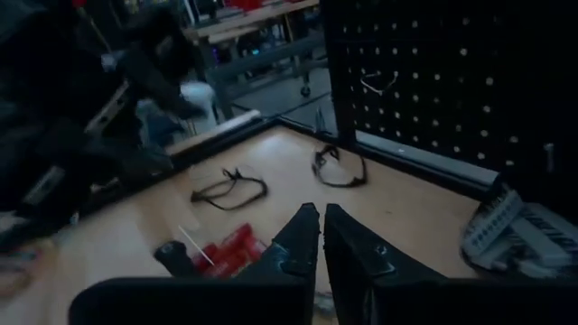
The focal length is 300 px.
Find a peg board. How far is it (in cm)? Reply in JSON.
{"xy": [454, 53], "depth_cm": 34.7}
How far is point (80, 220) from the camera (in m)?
0.583
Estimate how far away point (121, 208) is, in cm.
59.1
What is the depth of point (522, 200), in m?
0.285
